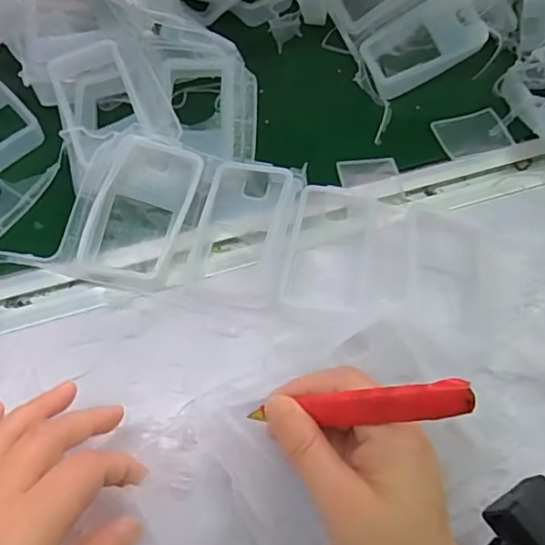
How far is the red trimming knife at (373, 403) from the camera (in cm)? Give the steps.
Edges: (308, 415), (475, 396)
Physical size across the view ≈ 7.6 cm
Apparent size = √((475 - 308)² + (415 - 396)²) = 168 px
Focal length ≈ 550 px
Depth = focal length · physical size / apparent size = 550 · 7.6 / 168 = 24.9 cm
